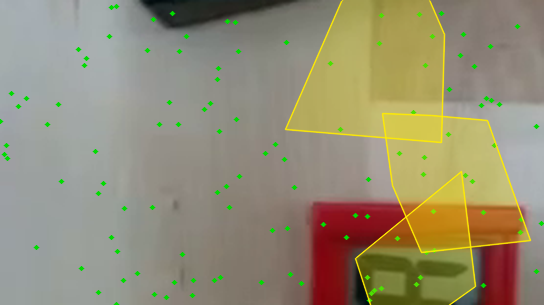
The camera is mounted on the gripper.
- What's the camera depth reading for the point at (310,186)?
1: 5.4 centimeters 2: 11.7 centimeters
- 2
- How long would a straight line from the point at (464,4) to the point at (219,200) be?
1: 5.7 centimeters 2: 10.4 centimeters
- 1
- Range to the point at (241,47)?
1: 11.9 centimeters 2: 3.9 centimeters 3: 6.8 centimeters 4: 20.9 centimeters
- 1
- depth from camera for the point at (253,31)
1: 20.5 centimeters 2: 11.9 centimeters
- 2
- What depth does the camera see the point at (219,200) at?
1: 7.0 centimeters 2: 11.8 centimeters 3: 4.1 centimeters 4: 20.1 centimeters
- 2
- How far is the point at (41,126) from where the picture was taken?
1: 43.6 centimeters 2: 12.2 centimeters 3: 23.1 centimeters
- 2
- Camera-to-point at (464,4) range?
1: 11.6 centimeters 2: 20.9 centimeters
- 1
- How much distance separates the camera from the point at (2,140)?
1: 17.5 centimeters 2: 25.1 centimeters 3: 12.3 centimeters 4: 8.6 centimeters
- 3
